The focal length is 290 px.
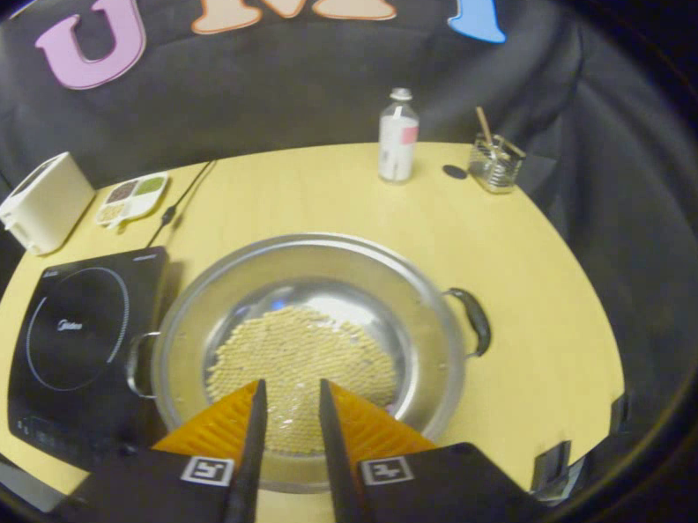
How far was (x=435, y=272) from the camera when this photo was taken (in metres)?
0.371

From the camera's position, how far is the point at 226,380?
9.79 inches

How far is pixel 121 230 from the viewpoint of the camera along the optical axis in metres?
0.398

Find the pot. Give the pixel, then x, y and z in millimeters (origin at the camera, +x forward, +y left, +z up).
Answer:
(311,332), at (304, 40, -90)

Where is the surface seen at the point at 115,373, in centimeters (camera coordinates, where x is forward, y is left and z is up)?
(19.3, 23.1, -13.3)

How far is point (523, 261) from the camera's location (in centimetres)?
39.3

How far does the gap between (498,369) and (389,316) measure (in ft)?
0.520

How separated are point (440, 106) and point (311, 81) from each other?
29.7 cm

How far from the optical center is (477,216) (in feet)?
1.491

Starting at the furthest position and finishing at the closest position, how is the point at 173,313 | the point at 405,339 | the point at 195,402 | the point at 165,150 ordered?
the point at 165,150 → the point at 405,339 → the point at 173,313 → the point at 195,402

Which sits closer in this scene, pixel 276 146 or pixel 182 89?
pixel 182 89

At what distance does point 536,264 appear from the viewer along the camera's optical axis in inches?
15.34

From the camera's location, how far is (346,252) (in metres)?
0.293

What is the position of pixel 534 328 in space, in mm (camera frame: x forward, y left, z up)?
(316, -258, -98)

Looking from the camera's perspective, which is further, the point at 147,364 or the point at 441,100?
the point at 441,100

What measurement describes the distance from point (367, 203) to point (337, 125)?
252mm

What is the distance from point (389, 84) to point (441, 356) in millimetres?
570

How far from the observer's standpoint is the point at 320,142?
23.10 inches
